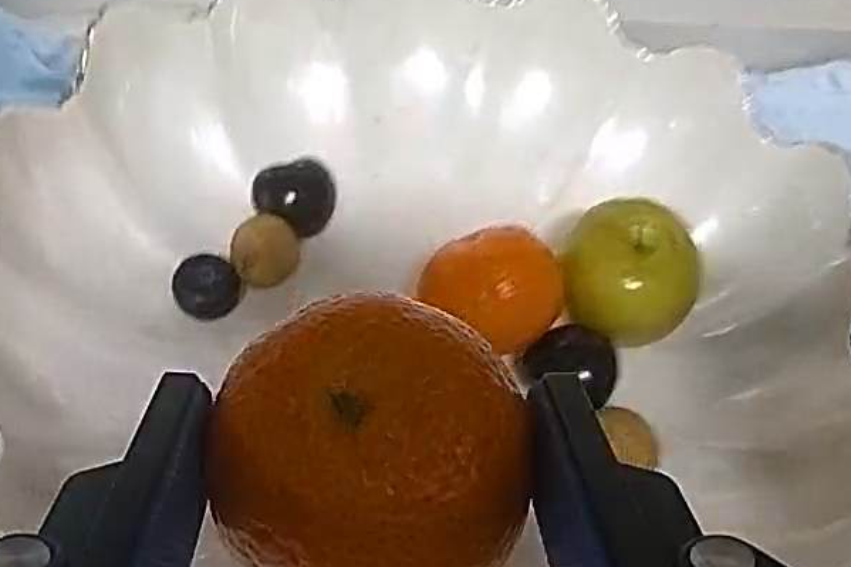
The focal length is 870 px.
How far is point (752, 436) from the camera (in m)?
0.246
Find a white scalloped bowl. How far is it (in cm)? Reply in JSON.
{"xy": [452, 112], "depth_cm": 33.0}
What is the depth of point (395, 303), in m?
0.119
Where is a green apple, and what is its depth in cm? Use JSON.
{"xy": [634, 267], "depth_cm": 25.7}
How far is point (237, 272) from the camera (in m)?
0.276
